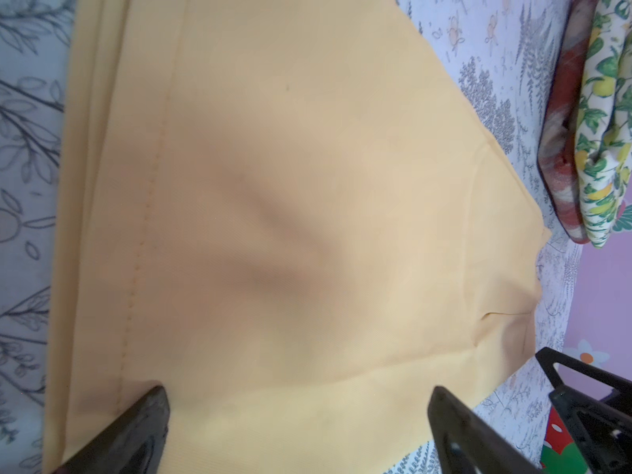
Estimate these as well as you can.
**how far ahead along the gripper direction is the plaid skirt at 559,123
Roughly is fine.**
26 cm from the fingertips.

**Sideways move to line up with the plaid skirt at 559,123, please. Roughly is fine.**
29 cm to the right or so.

